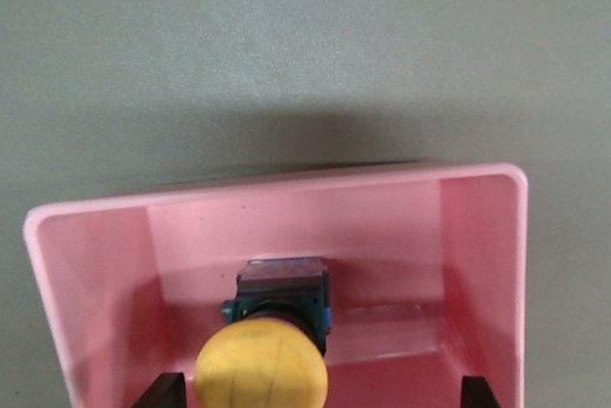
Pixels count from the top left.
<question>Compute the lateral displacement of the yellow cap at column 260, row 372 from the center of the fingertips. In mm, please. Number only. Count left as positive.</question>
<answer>17</answer>
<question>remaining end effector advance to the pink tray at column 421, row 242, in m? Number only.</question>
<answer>0.058</answer>
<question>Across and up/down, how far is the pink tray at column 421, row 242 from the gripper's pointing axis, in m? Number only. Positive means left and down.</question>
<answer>-0.040, -0.042</answer>
